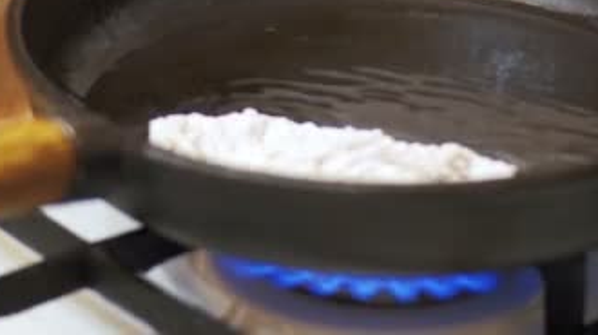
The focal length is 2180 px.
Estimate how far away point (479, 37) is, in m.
0.844
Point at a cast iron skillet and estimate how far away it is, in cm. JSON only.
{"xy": [401, 62], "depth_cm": 82.8}
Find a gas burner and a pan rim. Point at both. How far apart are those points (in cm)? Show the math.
Gas burner: at (363, 285), depth ≈ 70.7 cm
Pan rim: at (502, 185), depth ≈ 64.7 cm
Gap in the image plane ≈ 5.3 cm
Depth gap = 70.7 - 64.7 = 6.0 cm
Straight-line distance = √(gap in the image plane² + depth gap²) = √(5.3² + 6.0²) = 8.0 cm
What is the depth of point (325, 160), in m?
0.708
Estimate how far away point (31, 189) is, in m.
0.655
